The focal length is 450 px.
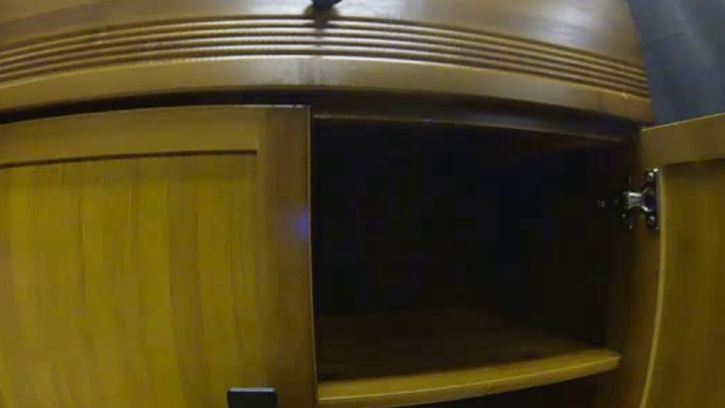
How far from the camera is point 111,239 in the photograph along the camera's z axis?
0.233 metres

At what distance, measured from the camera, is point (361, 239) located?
0.584 metres

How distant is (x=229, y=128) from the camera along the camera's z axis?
0.823 feet

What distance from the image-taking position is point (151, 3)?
0.239m

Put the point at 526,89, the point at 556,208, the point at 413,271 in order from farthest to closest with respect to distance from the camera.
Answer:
the point at 413,271 > the point at 556,208 > the point at 526,89

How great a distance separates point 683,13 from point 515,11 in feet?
2.684

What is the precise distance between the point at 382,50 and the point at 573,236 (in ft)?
0.866

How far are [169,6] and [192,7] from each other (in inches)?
0.65

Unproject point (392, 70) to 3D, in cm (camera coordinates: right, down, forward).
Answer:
(1.7, -9.5, 26.4)

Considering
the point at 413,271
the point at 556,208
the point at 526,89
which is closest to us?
the point at 526,89

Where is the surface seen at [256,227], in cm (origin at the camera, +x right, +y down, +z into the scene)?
(-6.3, 1.5, 25.4)

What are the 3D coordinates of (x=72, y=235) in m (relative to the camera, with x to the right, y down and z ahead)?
(-0.178, 0.016, 0.227)

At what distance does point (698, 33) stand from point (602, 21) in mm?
699

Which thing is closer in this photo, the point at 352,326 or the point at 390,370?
the point at 390,370

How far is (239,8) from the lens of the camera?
251mm

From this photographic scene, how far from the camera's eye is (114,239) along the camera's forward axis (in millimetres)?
234

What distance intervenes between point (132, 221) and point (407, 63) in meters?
0.200

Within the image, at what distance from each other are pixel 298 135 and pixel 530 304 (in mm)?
337

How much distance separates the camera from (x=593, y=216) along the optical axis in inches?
13.95

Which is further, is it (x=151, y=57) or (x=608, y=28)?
(x=608, y=28)

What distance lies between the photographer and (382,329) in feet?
1.390

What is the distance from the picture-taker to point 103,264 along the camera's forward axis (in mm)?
231

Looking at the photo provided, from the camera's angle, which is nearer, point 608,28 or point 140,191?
point 140,191
